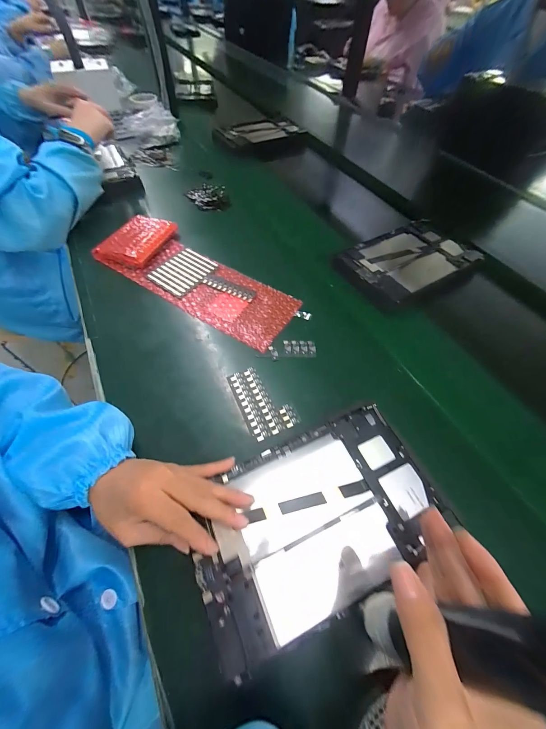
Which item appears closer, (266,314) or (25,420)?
(25,420)

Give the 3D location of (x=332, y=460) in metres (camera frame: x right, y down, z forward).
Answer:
(0.064, 0.104, 0.294)

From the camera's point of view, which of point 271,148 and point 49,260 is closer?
point 49,260

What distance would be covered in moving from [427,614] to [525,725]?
0.055 m

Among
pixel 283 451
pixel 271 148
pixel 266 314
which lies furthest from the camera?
pixel 271 148

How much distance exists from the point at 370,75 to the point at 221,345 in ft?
5.466

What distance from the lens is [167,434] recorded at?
1.101 feet

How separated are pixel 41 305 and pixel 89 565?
60.0cm

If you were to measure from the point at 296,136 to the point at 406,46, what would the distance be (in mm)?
1001

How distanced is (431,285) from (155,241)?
485mm

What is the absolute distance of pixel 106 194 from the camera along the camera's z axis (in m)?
0.603

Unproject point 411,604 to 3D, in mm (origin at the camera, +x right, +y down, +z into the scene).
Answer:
(79, 137, 156)

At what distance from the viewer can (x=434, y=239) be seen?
51.3 cm

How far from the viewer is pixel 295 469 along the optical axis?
0.293 m

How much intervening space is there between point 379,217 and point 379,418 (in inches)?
25.99

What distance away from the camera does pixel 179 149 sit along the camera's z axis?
0.757 meters

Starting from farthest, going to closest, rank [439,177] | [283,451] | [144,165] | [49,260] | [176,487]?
[439,177] → [144,165] → [49,260] → [283,451] → [176,487]

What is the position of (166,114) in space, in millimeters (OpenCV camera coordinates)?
(-277, -649, 711)

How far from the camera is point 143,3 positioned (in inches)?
26.30

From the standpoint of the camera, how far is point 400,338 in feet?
1.323

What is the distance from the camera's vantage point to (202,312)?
0.428 m

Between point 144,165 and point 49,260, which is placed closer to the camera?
point 49,260

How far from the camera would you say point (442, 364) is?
1.301 ft
